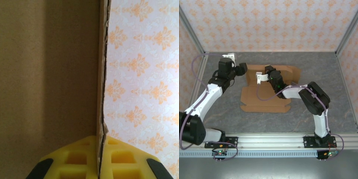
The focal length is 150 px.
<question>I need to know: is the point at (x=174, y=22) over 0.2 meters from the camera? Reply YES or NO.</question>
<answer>YES</answer>
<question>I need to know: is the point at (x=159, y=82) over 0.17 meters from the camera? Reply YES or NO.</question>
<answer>YES</answer>
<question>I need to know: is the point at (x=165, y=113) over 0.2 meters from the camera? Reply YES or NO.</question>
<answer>YES</answer>
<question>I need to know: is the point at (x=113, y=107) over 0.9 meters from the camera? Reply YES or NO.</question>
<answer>NO</answer>
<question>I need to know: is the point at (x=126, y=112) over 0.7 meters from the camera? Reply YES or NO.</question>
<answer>NO</answer>
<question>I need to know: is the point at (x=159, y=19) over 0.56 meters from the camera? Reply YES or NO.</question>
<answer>NO</answer>
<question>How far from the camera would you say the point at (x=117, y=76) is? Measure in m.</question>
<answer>~0.396 meters</answer>
